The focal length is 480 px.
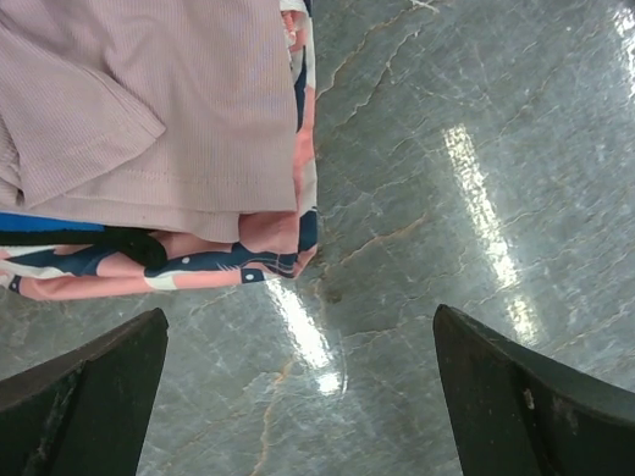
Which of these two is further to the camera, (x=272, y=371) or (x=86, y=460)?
(x=272, y=371)

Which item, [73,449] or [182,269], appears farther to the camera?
[182,269]

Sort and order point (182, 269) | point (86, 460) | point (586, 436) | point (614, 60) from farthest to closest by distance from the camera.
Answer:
1. point (614, 60)
2. point (182, 269)
3. point (86, 460)
4. point (586, 436)

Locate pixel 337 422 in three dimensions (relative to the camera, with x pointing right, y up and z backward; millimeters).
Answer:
(13, -123, -314)

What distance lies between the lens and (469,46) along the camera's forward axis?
0.909 ft

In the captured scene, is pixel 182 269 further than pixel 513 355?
Yes

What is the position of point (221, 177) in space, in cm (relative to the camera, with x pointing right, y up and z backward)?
(-4.8, 3.0, -23.8)

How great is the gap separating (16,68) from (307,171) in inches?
5.80

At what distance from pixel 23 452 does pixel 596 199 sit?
31.5cm

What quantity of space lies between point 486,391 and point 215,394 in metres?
0.236

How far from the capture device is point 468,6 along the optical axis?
273 millimetres

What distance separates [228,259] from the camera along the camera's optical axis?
0.252 metres

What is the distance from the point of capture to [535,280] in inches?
11.89

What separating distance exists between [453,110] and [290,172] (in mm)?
104

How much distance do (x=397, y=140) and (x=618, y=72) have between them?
0.435 feet

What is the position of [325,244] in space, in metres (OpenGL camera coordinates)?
(0.005, -0.004, -0.293)

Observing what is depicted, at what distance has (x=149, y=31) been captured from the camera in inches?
8.96

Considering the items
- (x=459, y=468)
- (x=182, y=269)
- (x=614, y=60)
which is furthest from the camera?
(x=459, y=468)

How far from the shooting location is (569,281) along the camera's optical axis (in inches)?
11.93

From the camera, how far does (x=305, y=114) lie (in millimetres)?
273

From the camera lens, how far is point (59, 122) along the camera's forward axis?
0.221 m

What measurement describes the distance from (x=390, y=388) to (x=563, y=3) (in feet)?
0.820

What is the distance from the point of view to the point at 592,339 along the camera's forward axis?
1.019 feet
